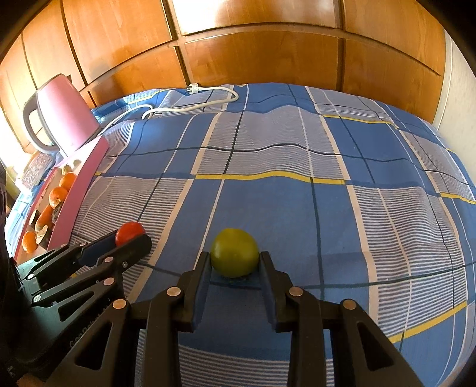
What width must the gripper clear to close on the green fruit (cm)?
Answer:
3.0
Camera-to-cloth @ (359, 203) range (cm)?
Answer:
14.2
